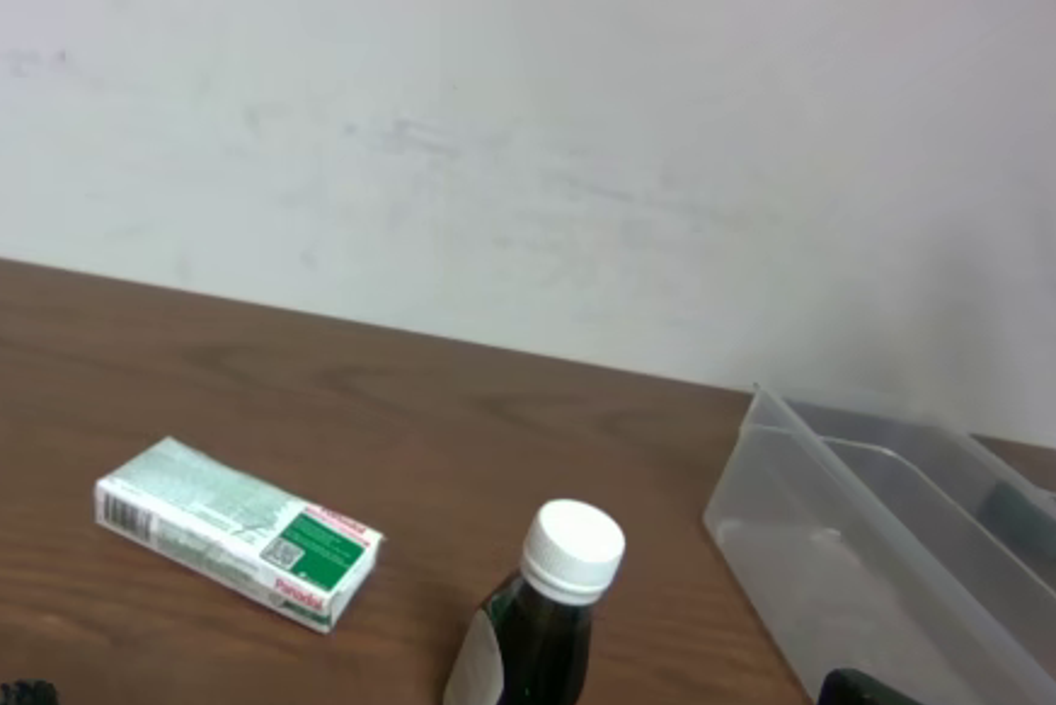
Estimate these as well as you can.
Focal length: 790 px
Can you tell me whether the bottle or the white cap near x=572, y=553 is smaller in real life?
white cap

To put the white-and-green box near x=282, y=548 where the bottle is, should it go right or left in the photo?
right

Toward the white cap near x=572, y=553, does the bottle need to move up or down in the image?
up

